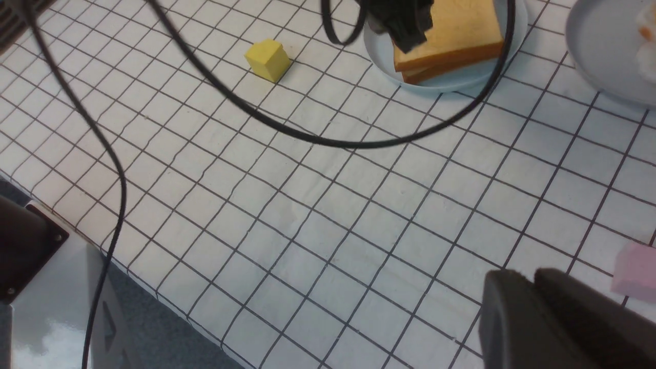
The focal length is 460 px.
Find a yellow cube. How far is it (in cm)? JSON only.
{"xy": [267, 58], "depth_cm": 56.0}
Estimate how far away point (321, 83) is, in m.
0.570
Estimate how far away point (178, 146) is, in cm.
57.4
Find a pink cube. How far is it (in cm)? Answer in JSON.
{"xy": [634, 280], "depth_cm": 36.5}
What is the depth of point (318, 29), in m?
0.612
